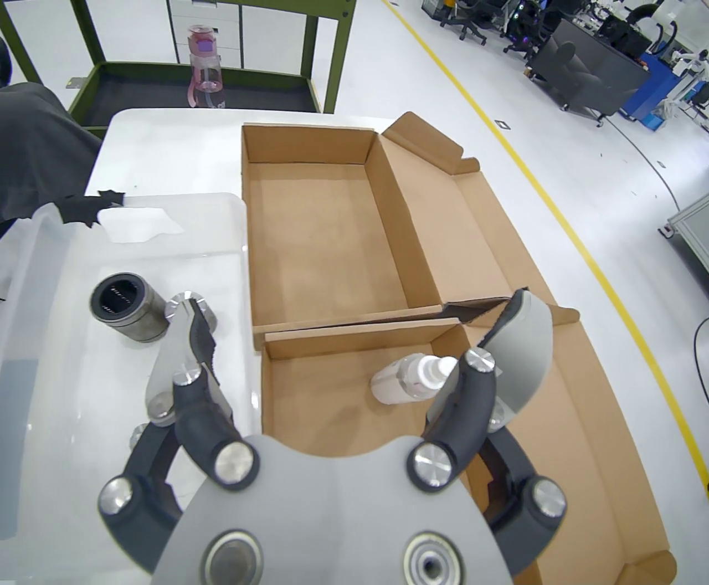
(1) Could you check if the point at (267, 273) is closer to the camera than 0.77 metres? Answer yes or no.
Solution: yes
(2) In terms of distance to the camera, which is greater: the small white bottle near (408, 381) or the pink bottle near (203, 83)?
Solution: That would be the pink bottle.
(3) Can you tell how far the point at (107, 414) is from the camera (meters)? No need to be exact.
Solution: Roughly 0.25 metres.
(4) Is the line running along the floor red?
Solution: No, it's yellow.
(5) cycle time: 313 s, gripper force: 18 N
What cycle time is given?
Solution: The cycle time is 313 s.
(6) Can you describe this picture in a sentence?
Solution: A two-fingered gripper is held over a white table with open cardboard boxes and a clear plastic bin holding metal parts, in a workspace with a white floor.
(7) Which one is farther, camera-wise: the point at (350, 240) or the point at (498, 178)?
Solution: That would be the point at (498, 178).
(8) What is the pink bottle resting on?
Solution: A dark shelf with a green frame.
